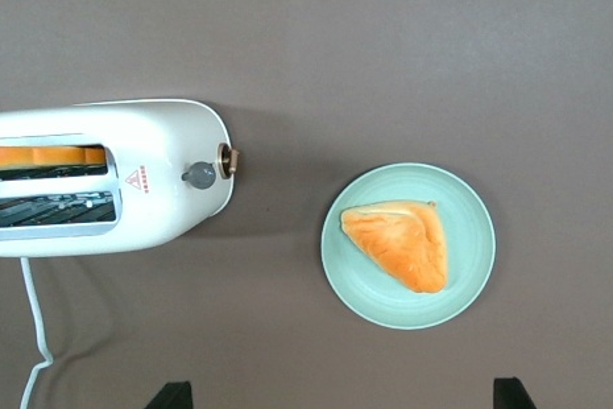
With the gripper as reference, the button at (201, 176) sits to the left.
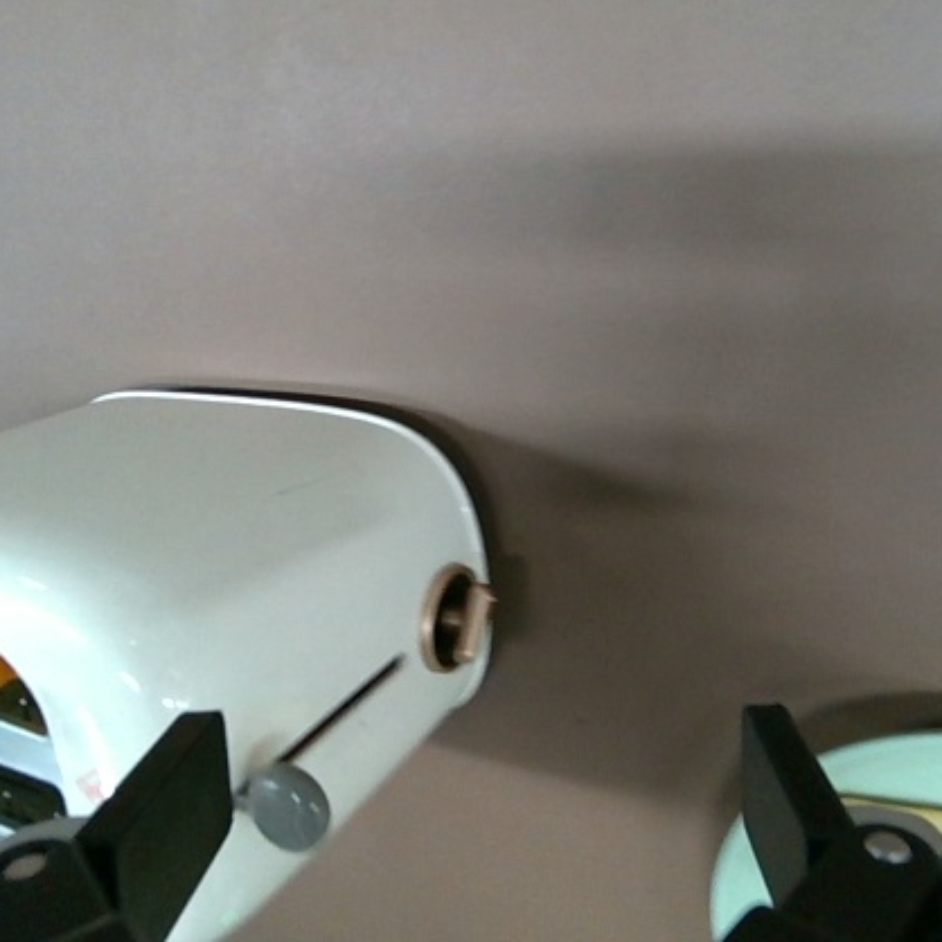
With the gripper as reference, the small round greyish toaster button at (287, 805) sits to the left.
